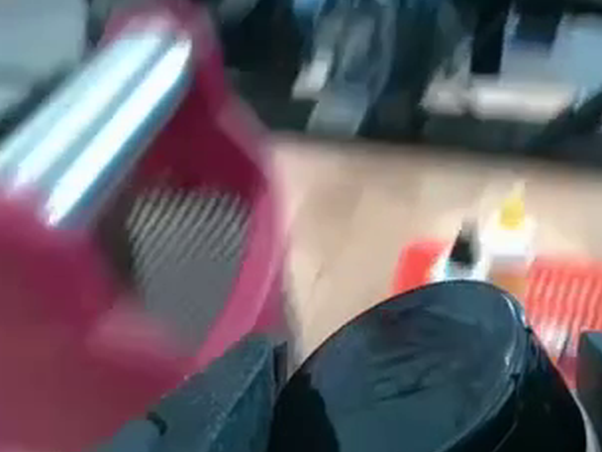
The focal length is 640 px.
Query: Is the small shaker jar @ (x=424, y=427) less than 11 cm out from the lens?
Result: Yes
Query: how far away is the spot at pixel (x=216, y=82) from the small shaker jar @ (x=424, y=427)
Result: 15.1 cm
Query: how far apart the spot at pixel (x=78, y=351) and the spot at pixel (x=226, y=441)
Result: 7.1 cm
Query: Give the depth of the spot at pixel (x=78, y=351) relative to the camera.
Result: 13.3 cm
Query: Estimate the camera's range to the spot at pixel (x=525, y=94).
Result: 70.7 cm
